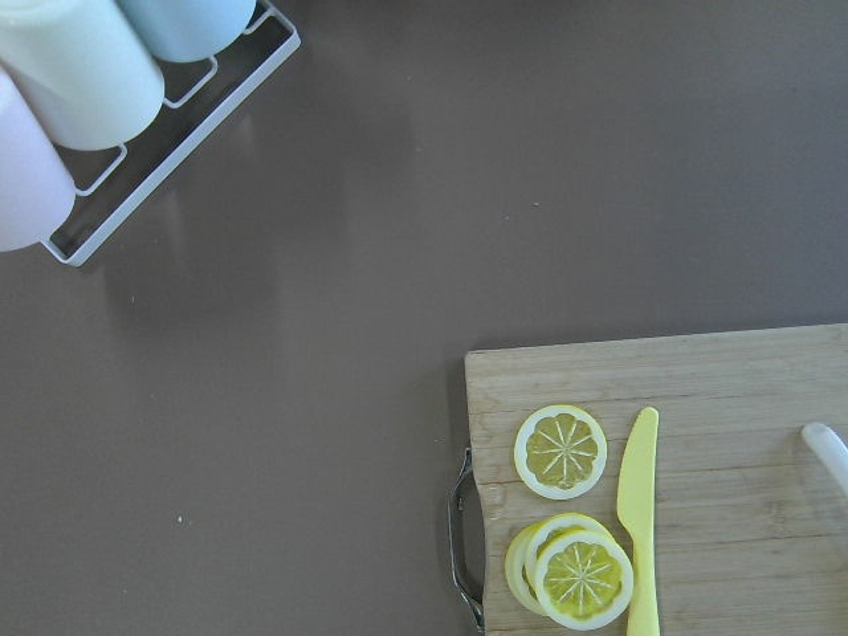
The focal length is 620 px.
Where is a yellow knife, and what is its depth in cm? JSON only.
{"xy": [634, 504], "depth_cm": 38.2}
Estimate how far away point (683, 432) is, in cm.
39.0
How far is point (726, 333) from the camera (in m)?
0.398
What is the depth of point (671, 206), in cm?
42.1
